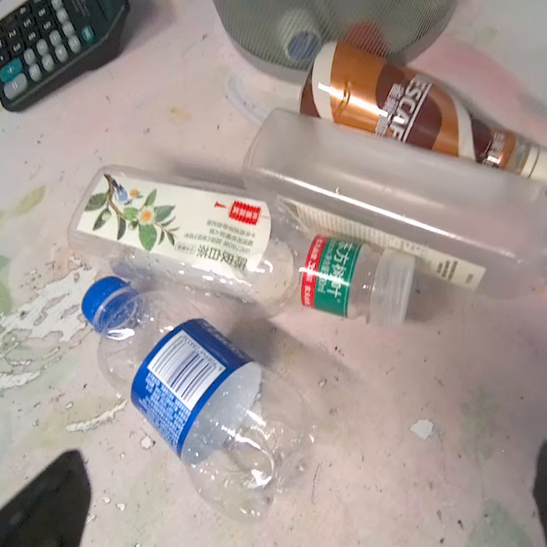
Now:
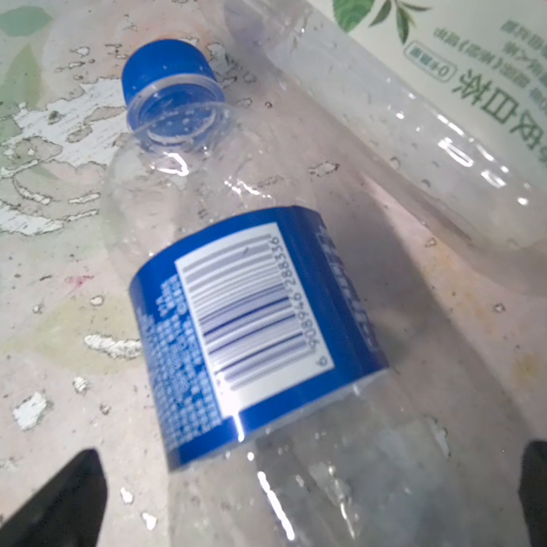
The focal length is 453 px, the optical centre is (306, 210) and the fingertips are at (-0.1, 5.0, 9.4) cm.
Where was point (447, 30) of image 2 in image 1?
[188, 233]
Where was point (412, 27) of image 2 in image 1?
[175, 237]
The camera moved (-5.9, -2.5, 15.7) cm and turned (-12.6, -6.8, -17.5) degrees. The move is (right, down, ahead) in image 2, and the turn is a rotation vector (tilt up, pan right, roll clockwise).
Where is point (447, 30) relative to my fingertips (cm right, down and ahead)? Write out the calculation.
Same point in image 1: (188, 233)
Lens distortion: small
Corrected for the turn = (188, 233) rotated by (12.6, 6.8, 17.5) degrees = (255, 106)
Shift in x = 255 − 447 = -192 px
Pixels from centre = 255 − 306 = -51 px
Depth = (focal length × move right − pixels from centre × move ahead) / shift = (453 × (-5.9) − (-51) × 15.7) / (-192) = (-2672.7 − (-800.7)) / (-192) = -1872 / (-192) = 9.8 cm
Right of the camera ≈ 3.0 cm
Down from the camera ≈ -3.6 cm
From the fingertips = (right, down, depth) − fingertips = (3.0, -3.6, 9.8) − (-0.1, 5.0, 9.4) = (3.1, -8.6, 0.4) cm
Is that point where the fingertips would close? no
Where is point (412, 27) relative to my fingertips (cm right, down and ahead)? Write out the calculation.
Same point in image 1: (175, 237)
Lens distortion: small
Corrected for the turn = (175, 237) rotated by (12.6, 6.8, 17.5) degrees = (242, 106)
Shift in x = 242 − 412 = -170 px
Pixels from centre = 242 − 306 = -64 px
Depth = (focal length × move right − pixels from centre × move ahead) / shift = (453 × (-5.9) − (-64) × 15.7) / (-170) = (-2672.7 − (-1004.8)) / (-170) = -1667.9 / (-170) = 9.8 cm
Right of the camera ≈ 2.3 cm
Down from the camera ≈ -3.7 cm
From the fingertips = (right, down, depth) − fingertips = (2.3, -3.7, 9.8) − (-0.1, 5.0, 9.4) = (2.4, -8.7, 0.4) cm
Is that point where the fingertips would close? no
